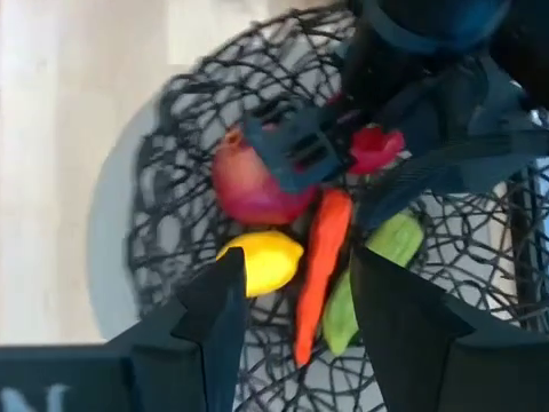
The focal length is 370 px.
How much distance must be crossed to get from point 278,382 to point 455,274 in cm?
20.0

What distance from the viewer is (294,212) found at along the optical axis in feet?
0.852

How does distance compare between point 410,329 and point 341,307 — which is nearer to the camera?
point 410,329

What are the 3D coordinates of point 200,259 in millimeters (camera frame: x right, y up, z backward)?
(-65, -46, -320)

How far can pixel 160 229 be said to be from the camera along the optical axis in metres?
0.319

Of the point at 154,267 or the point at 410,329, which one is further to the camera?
the point at 154,267

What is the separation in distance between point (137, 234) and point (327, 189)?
16.7 cm

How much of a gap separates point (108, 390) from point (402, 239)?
28.3 centimetres

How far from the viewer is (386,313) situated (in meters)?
0.080

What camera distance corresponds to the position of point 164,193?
319mm

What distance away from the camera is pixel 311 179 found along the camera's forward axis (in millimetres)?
215

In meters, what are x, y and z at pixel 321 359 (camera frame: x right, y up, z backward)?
(0.041, -0.133, -0.320)

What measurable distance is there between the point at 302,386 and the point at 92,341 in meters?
0.181

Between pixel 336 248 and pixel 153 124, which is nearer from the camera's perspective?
pixel 336 248

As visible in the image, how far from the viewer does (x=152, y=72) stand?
0.330 metres

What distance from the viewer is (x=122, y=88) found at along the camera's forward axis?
324 mm

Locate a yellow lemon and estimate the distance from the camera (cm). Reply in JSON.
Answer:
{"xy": [261, 262], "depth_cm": 26.2}

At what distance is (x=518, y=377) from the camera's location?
0.044 metres
